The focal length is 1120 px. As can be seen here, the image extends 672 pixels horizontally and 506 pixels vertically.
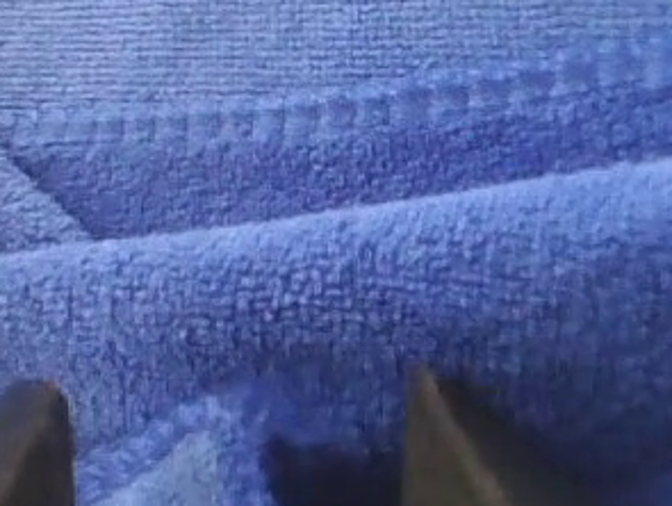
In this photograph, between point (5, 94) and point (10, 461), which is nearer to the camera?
point (10, 461)

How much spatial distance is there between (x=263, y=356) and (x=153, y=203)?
0.03 m

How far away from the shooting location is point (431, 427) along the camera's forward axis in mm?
108

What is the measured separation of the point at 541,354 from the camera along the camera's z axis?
0.388 feet

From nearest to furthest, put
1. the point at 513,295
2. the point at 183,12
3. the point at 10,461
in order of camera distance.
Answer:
the point at 10,461
the point at 513,295
the point at 183,12

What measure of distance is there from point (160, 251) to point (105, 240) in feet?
0.04

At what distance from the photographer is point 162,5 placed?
0.14 m

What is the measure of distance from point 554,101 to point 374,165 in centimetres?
2.2

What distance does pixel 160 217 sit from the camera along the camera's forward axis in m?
0.14

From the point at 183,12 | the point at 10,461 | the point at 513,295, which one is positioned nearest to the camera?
the point at 10,461

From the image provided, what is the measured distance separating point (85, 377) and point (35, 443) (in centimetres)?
3.7

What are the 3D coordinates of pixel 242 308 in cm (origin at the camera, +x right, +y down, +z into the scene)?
(-1.1, 0.6, 12.7)

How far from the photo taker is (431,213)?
0.402 ft

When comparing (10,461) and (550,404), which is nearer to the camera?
(10,461)

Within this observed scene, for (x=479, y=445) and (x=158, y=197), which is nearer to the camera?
(x=479, y=445)

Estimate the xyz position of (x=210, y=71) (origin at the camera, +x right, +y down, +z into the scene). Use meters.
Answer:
(-0.016, -0.023, 0.141)

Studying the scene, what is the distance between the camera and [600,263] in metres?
0.12

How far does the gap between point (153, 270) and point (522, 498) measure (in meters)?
0.06

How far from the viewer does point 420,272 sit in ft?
0.40

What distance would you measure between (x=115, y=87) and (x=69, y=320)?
3.2cm

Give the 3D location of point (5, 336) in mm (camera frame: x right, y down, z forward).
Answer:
(-42, 11, 140)

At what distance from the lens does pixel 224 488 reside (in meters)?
0.13

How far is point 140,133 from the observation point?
0.472 ft
